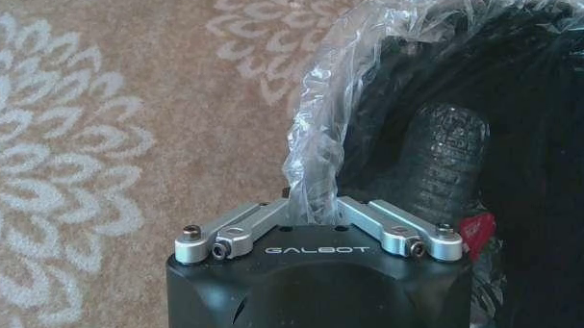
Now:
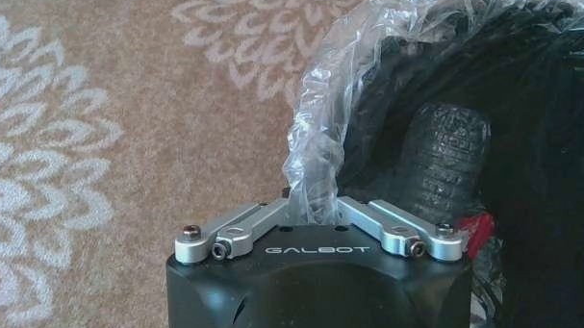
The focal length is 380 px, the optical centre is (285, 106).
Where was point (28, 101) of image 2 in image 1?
[65, 105]
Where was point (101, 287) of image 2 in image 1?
[129, 294]
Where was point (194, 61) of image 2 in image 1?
[227, 74]
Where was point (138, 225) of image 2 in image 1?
[166, 235]
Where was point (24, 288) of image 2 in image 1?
[55, 290]
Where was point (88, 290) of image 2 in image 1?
[116, 297]
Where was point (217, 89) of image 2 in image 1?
[248, 104]
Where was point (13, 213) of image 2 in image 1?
[48, 214]
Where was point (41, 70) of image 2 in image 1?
[79, 75]
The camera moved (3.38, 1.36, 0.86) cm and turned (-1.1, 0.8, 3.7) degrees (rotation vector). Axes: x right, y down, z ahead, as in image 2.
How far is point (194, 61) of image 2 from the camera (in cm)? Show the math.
Same point in image 1: (227, 74)
Lens distortion: small
Corrected for the turn = (227, 74) rotated by (1.1, -0.8, -3.7) degrees = (219, 71)
Parallax in x = 219 - 194 = 25 px
Pixels from centre = 219 - 285 = -66 px
Depth = (focal length * move right - pixels from centre * move ahead) / parallax = (380 * 3.38 - (-66) * 0.86) / 25 = (1284.4 - (-56.76)) / 25 = 1341.16 / 25 = 53.6 cm
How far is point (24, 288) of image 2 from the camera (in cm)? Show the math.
Same point in image 1: (55, 290)
Lens distortion: small
Corrected for the turn = (55, 290) rotated by (1.1, -0.8, -3.7) degrees = (62, 297)
Parallax in x = 62 - 24 = 38 px
Pixels from centre = 62 - 285 = -223 px
Depth = (focal length * move right - pixels from centre * move ahead) / parallax = (380 * 3.38 - (-223) * 0.86) / 38 = (1284.4 - (-191.78)) / 38 = 1476.18 / 38 = 38.8 cm
